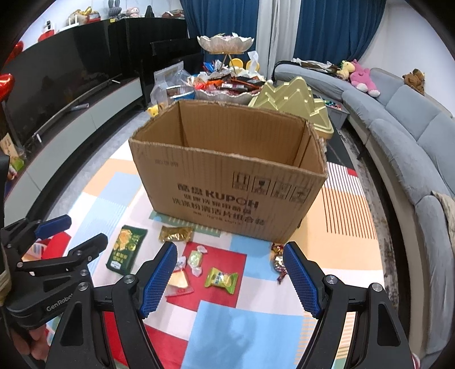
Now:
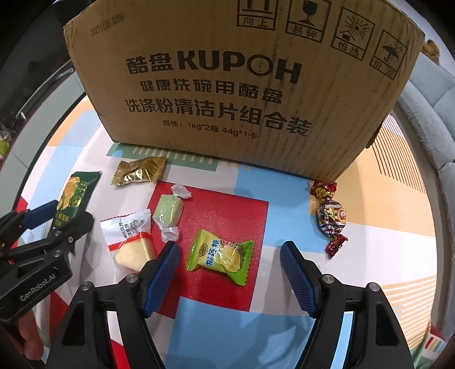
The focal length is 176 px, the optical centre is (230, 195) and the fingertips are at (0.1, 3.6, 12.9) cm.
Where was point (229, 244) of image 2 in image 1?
[226, 274]
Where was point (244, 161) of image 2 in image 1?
[235, 232]
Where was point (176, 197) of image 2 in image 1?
[199, 252]
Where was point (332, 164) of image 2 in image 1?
[281, 236]
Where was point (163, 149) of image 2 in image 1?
[188, 221]
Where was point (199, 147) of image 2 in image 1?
[211, 224]
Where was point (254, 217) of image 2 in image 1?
[239, 262]
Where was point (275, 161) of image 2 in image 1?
[252, 233]
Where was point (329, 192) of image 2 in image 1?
[279, 249]
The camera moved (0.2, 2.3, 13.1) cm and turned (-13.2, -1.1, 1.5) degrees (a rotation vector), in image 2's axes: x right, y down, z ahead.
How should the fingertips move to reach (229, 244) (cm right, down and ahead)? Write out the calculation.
In image 1: (226, 274)
Lens distortion: too large to triangulate
Estimated depth ≈ 10.6 cm
Right of the camera = (x - centre x) × depth / focal length = (229 - 230) × 10.6 / 176 = -0.1 cm
Down from the camera = (y - centre y) × depth / focal length = (244 - 195) × 10.6 / 176 = 3.0 cm
Offset = (right, down, depth) - fingertips = (-0.1, 3.0, 10.6) - (0.1, 3.6, 12.9) = (-0.2, -0.6, -2.3) cm
If I closed now, would that point be between the fingertips? maybe
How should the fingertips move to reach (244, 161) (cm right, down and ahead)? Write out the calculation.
In image 1: (235, 232)
Lens distortion: too large to triangulate
Estimated depth ≈ 14.0 cm
Right of the camera = (x - centre x) × depth / focal length = (244 - 230) × 14.0 / 176 = 1.1 cm
Down from the camera = (y - centre y) × depth / focal length = (161 - 195) × 14.0 / 176 = -2.7 cm
Offset = (right, down, depth) - fingertips = (1.1, -2.7, 14.0) - (0.1, 3.6, 12.9) = (1.0, -6.3, 1.1) cm
If I closed now, would that point be between the fingertips? no
